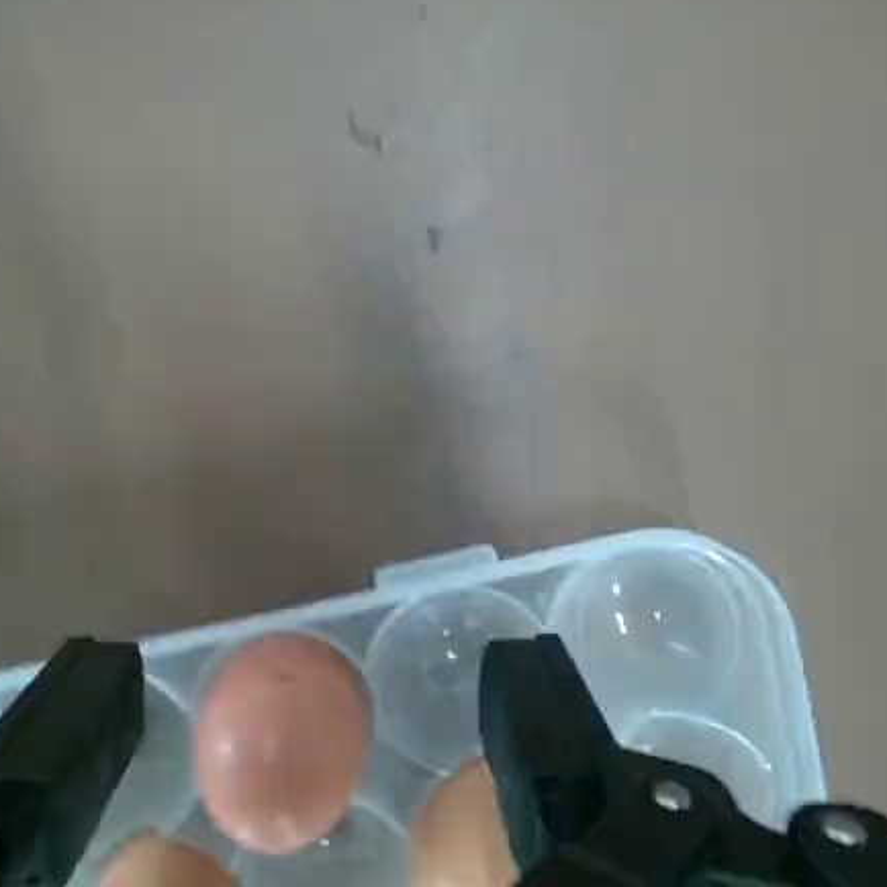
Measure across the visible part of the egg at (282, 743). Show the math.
Actual span ≈ 4.2 cm
Edges: (195, 743), (368, 743)
Apparent span = 368 − 195 = 173 px
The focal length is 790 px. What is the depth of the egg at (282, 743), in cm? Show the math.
Depth = focal length × actual span / apparent span = 790 × 4.2 / 173 = 19.2 cm
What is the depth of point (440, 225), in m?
0.22
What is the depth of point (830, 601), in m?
0.23
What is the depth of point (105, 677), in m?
0.12
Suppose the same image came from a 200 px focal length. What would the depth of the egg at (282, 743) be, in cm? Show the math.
Depth = focal length × actual span / apparent span = 200 × 4.2 / 173 = 4.9 cm
